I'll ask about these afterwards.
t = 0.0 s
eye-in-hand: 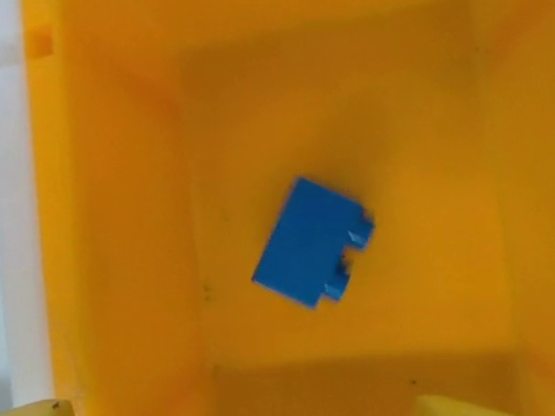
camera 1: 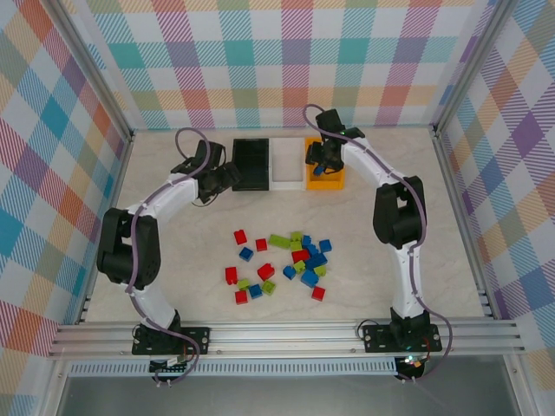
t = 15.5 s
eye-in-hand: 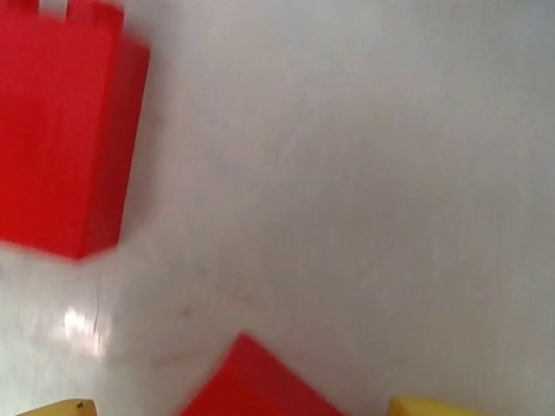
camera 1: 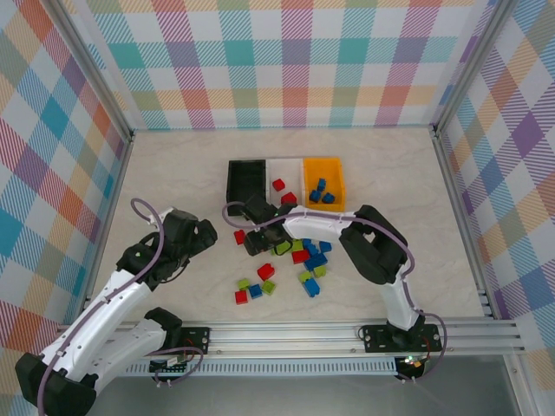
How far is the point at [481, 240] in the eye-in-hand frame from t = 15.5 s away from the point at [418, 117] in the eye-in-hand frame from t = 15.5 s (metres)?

0.023 metres

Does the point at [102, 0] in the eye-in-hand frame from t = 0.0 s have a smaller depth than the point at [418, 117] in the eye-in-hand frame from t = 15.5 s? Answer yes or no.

no

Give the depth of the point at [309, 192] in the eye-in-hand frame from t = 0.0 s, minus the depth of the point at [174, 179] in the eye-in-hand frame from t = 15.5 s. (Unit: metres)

0.066 metres

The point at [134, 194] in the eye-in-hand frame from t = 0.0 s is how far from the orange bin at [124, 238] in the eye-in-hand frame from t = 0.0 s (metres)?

0.013 metres

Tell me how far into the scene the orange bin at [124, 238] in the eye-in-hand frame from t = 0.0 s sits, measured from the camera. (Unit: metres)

0.126 metres

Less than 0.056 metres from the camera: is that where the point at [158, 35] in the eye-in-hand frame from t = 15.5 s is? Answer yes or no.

no

